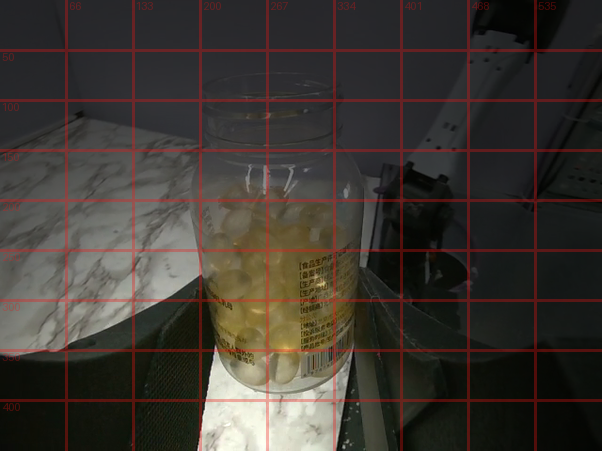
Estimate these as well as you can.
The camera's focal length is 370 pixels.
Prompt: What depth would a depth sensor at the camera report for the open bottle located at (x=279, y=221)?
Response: Maybe 95 millimeters.

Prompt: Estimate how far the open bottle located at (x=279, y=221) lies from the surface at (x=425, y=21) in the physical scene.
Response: It's about 683 millimeters.

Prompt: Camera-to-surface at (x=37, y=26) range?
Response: Somewhere near 743 millimeters.

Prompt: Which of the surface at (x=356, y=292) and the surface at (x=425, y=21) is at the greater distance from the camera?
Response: Probably the surface at (x=425, y=21).

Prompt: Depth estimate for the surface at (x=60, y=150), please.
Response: 721 millimeters from the camera.

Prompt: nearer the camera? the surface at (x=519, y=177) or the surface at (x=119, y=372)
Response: The closer one is the surface at (x=119, y=372).

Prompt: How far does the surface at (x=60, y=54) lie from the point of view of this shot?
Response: It's 810 millimeters away.

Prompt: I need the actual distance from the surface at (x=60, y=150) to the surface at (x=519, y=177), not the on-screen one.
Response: Roughly 922 millimeters in a straight line.

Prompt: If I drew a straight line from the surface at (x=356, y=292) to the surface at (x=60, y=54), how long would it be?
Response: approx 974 millimeters

